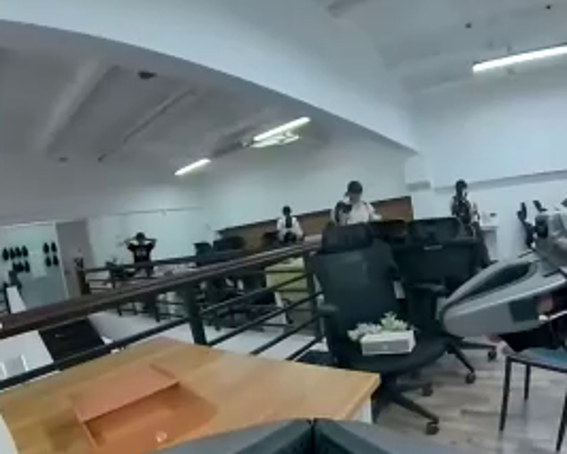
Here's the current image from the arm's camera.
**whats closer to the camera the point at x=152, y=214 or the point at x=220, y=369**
point at x=220, y=369

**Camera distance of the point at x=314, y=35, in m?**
3.33

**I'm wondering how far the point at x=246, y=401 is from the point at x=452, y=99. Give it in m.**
6.13

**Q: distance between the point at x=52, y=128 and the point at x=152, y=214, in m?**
2.59

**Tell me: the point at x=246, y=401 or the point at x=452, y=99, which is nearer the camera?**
point at x=246, y=401

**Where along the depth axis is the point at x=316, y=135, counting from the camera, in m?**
6.46

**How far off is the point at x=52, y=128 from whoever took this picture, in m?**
5.12

